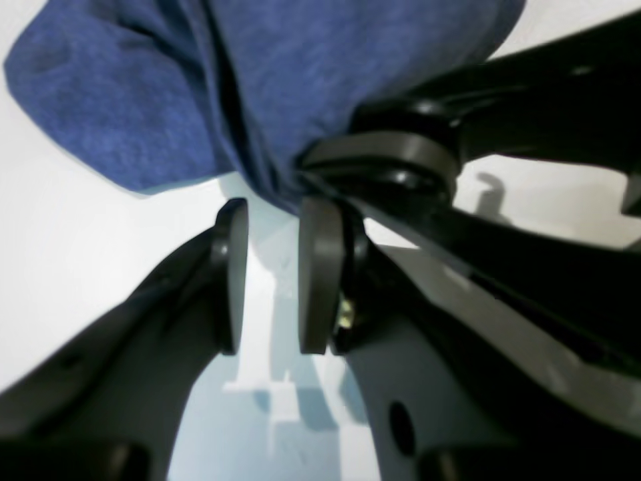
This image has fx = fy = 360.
Q: Depth comparison between the point at column 342, row 401 and the point at column 413, row 353: which is farther?
A: point at column 342, row 401
Q: Quick one: depth of the point at column 282, row 331 (cm)? Leave out the unit.
A: 18.1
Q: Please compare the point at column 604, row 217 and the point at column 145, row 101 and say which is nearer to the camera.
A: point at column 145, row 101
Q: how about the point at column 497, row 159, is it farther than 10 centimetres from the camera
Write 1 for yes and 0 for no.
A: 1
